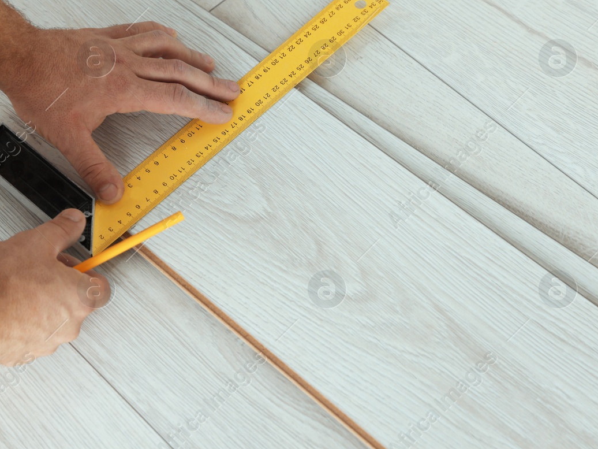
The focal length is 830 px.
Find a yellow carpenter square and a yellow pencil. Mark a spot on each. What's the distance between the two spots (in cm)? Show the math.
Yellow carpenter square: pixel (245, 112), depth ~ 66.0 cm
Yellow pencil: pixel (129, 242), depth ~ 59.6 cm
Difference across the image ~ 13.0 cm
Depth difference = 66.0 - 59.6 = 6.4 cm
Distance = sqrt(difference across the image**2 + depth difference**2) = sqrt(13.0**2 + 6.4**2) = 14.5 cm
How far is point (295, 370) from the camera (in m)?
0.57
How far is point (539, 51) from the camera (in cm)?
68.2
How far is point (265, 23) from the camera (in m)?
0.72
